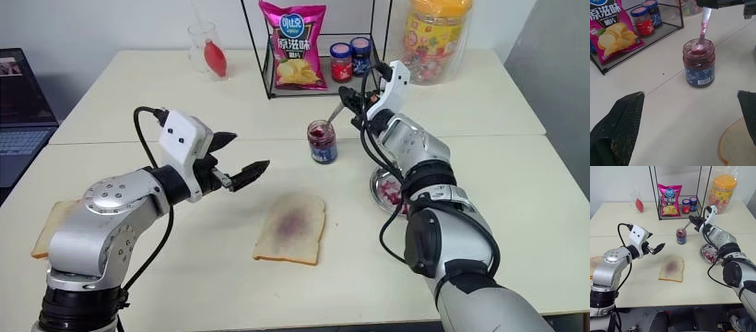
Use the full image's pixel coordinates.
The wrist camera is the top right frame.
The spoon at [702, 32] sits 22.8 centimetres from the camera.
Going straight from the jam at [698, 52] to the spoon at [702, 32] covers 3.7 centimetres.
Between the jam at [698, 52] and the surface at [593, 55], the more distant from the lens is the surface at [593, 55].
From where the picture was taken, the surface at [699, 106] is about 24.3 centimetres away.
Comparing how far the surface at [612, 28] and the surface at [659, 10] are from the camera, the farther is the surface at [659, 10].
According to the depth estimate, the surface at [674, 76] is 31.4 centimetres from the camera.
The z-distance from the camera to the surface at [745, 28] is 40.7 centimetres.
